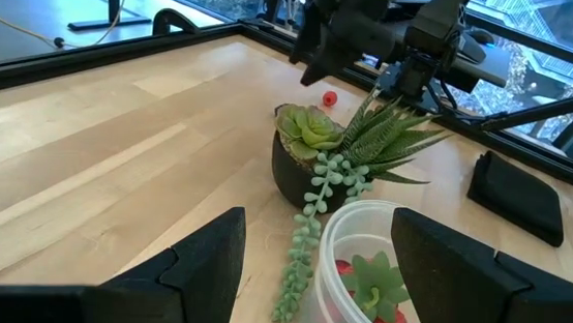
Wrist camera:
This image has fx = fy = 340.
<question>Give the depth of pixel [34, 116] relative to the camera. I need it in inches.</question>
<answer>12.5</answer>
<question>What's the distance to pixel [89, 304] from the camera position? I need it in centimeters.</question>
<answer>3.7</answer>
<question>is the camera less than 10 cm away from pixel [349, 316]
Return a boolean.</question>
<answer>false</answer>
